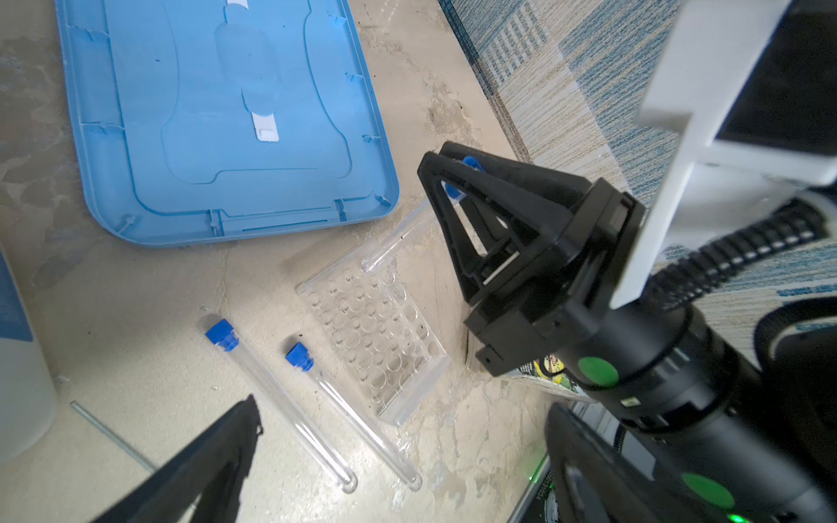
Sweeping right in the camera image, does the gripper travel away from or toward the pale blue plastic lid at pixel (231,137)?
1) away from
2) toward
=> 1
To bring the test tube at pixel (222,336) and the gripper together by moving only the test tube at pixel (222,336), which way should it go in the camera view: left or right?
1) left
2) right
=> 2
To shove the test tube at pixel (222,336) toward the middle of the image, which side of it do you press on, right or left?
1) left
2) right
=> 1
